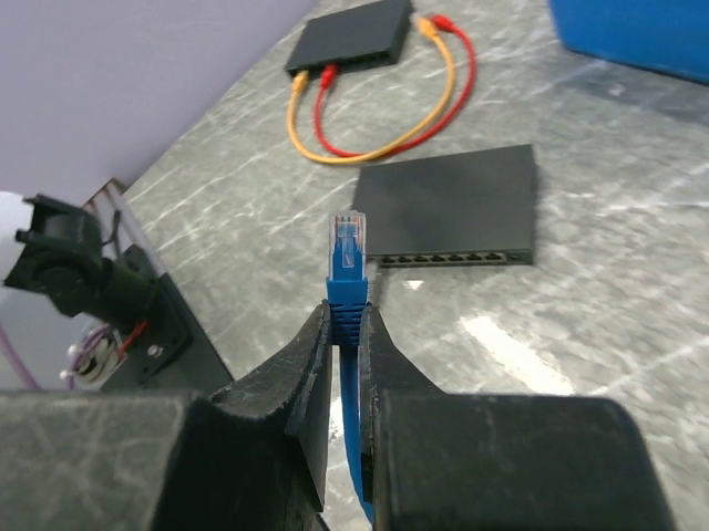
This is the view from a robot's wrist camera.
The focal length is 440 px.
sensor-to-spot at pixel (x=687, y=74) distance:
13.6 inches
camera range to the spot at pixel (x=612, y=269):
12.0 inches
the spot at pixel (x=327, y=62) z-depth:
21.6 inches
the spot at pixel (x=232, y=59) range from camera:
27.4 inches
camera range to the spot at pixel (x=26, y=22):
21.0 inches
